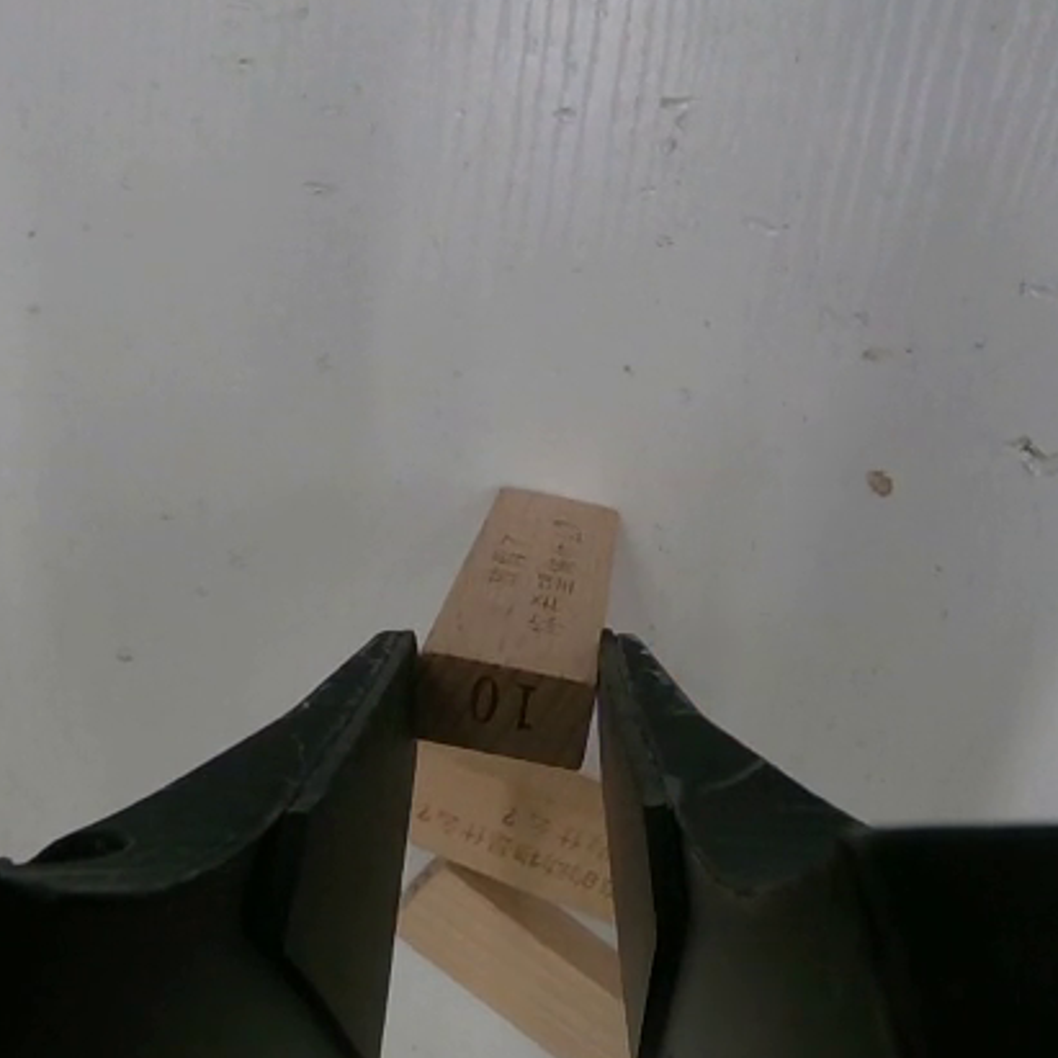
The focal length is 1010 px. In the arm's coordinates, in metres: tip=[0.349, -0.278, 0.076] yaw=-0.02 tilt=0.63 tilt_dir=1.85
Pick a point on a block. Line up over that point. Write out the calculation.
Block: at (510, 657)
Spot straight below the gripper: (503, 654)
Offset right in the image: about 0.003 m
Offset up in the image: about 0.003 m
Image right, in the arm's axes = (cos(yaw), sin(yaw)) = (cos(-0.02), sin(-0.02)) = (1.000, -0.020)
Image up, in the arm's axes = (-sin(yaw), cos(yaw)) = (0.020, 1.000)
Move = offset right * image right + offset up * image up = 0.003 * (1.000, -0.020) + 0.003 * (0.020, 1.000) = (0.003, 0.003) m
Target = tip + move = (0.349, -0.278) + (0.003, 0.003) = (0.352, -0.275) m
Distance to move = sqrt(0.003^2 + 0.003^2) = 0.004 m
Already lined up (within 0.02 m)? 0.004 < 0.02, so yes
